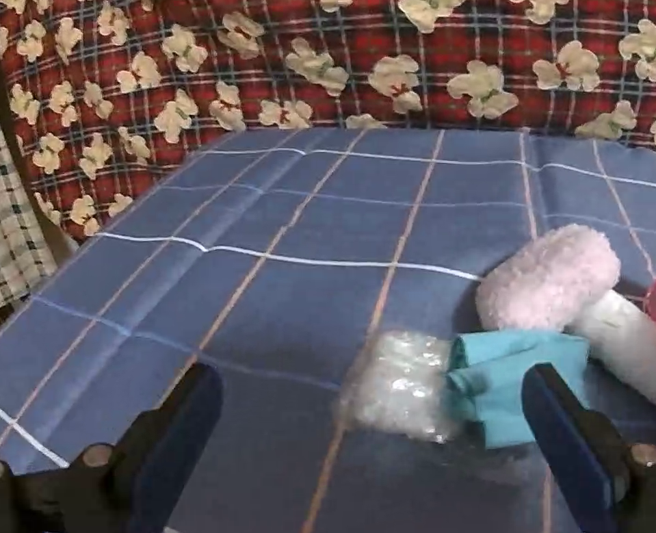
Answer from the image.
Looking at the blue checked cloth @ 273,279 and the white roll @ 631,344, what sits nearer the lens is the white roll.
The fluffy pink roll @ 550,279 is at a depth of 6.3 inches.
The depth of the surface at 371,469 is 6.1 inches.
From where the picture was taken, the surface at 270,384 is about 7.7 inches away.
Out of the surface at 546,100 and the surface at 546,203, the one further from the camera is the surface at 546,100.
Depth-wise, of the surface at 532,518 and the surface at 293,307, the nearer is the surface at 532,518.
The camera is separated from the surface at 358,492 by 5.8 inches.
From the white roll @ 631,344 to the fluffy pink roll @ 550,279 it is 2.0 inches.
